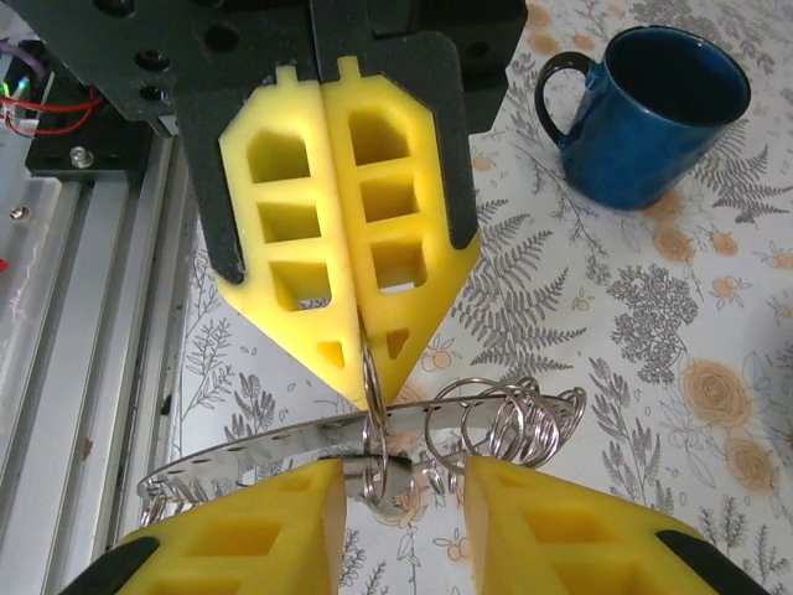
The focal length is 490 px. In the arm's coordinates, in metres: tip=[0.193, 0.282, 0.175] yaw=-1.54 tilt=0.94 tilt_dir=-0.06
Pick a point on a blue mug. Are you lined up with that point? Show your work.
Blue mug: pixel (664, 96)
Going straight down, the gripper lands at: (363, 528)
Error right in the image: about 0.198 m
Error up in the image: about 0.264 m
Image right, in the arm's axes = (cos(yaw), sin(yaw)) = (cos(-1.54), sin(-1.54)) = (0.031, -1.000)
Image up, in the arm's axes = (-sin(yaw), cos(yaw)) = (1.000, 0.031)
Move = error right * image right + error up * image up = 0.198 * (0.031, -1.000) + 0.264 * (1.000, 0.031) = (0.270, -0.190) m
New position = tip + move = (0.193, 0.282) + (0.270, -0.190) = (0.463, 0.092) m
Length of the move = sqrt(0.270^2 + (-0.190)^2) = 0.330 m
Lined up (within 0.02 m)? 0.330 >= 0.02, so no
